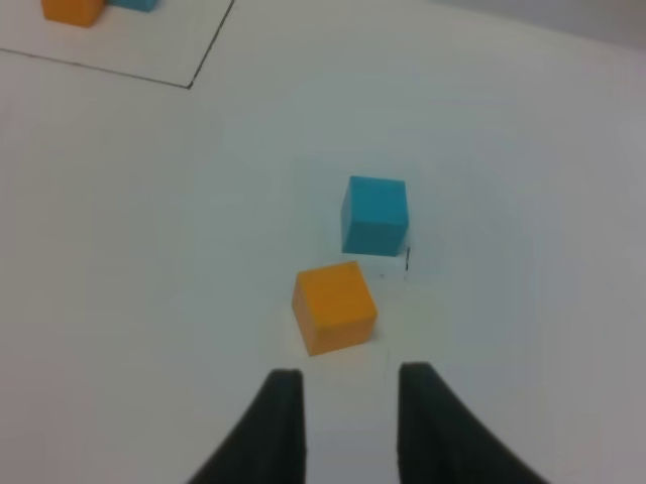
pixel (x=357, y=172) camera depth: 49.5 centimetres
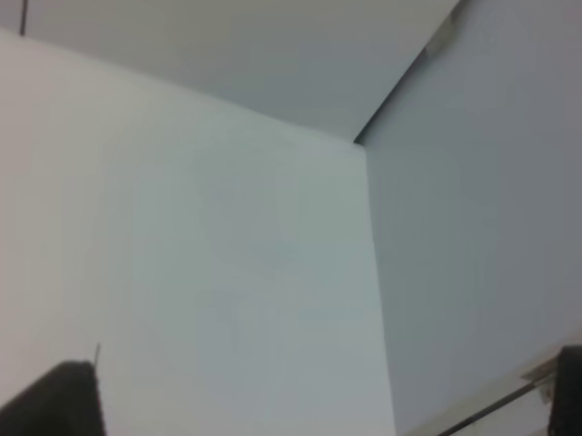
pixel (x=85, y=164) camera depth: 64.0 centimetres
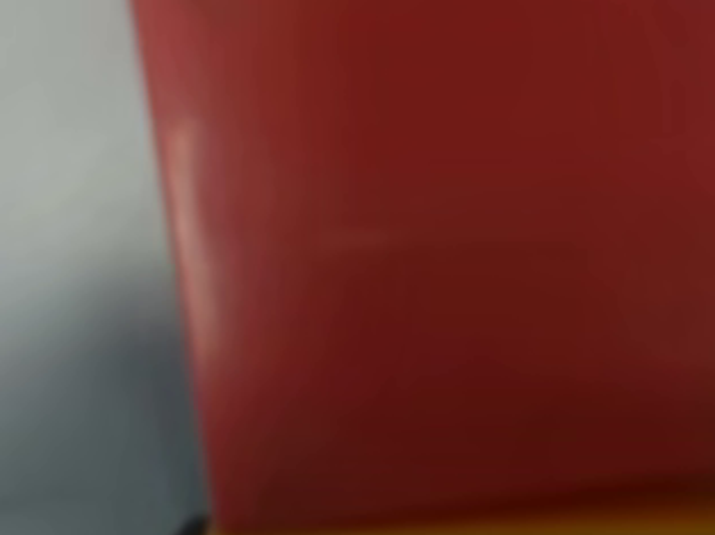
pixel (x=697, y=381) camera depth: 9.2 centimetres
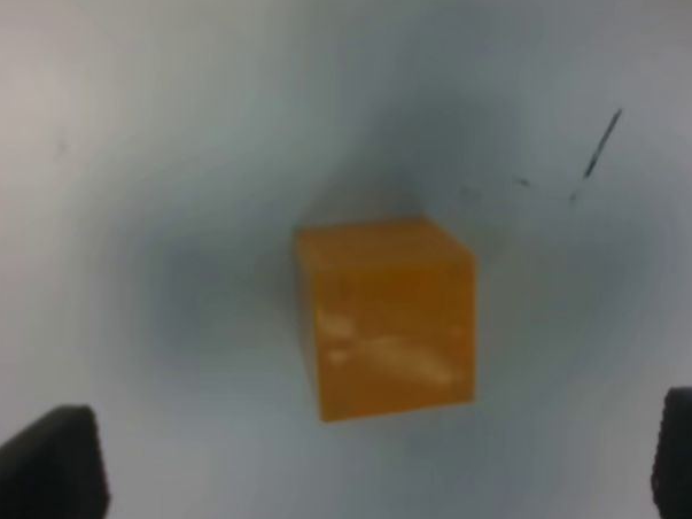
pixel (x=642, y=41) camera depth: 19.9 centimetres
